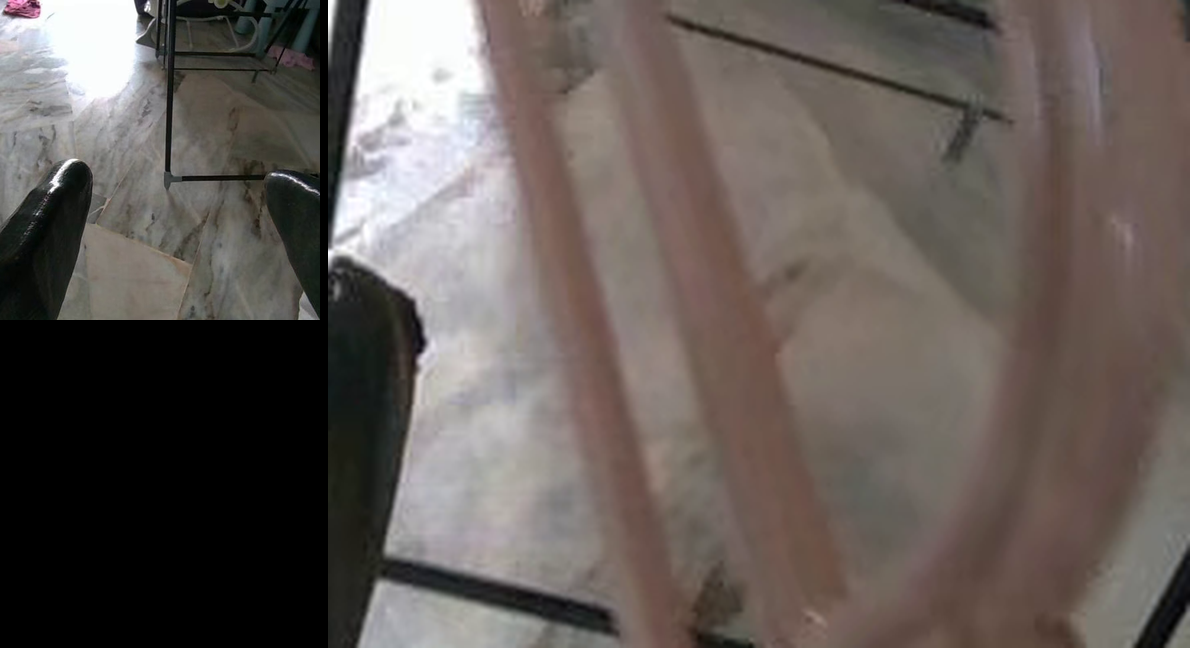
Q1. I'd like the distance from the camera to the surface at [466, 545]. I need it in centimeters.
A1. 88.0

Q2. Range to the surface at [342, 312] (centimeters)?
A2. 8.8

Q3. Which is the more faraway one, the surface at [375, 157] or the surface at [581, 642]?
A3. surface at [375, 157]

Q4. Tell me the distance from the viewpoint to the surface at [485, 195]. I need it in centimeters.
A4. 106.8

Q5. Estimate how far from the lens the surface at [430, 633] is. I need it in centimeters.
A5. 83.4

